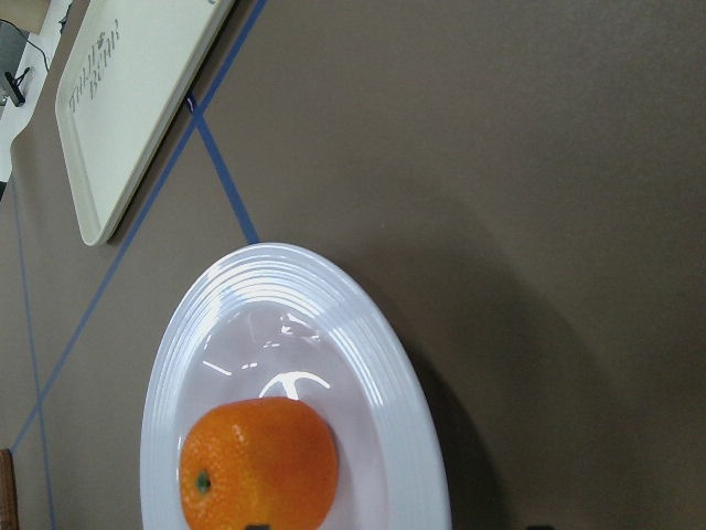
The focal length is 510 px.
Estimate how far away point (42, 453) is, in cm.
54.0
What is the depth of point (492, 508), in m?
0.192
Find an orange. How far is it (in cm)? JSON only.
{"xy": [258, 464], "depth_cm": 20.0}
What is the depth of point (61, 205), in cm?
58.2
